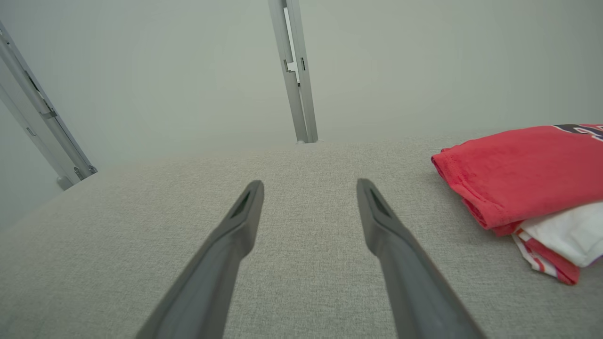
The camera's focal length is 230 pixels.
### Say whether the surface at [125, 50] sits closer to the lens than the surface at [456, 213] does. Yes or no?
no

### Any idea how far the surface at [408, 166] is from the surface at [192, 229]? (Unit: cm)
My estimate is 30.4 cm.

### Depth of the surface at [192, 229] from the viewer? (Unit: cm)
The camera is 29.2 cm from the surface at [192, 229].

### Let me know the depth of the surface at [84, 228]. (Unit: cm)
I'd say 34.1 cm.

### What is the direct line distance between the surface at [456, 213] and the surface at [84, 228]? (Unit: cm)
roughly 50.8 cm

### Distance of the surface at [518, 251] from camera < 10 cm? Yes or no?
no

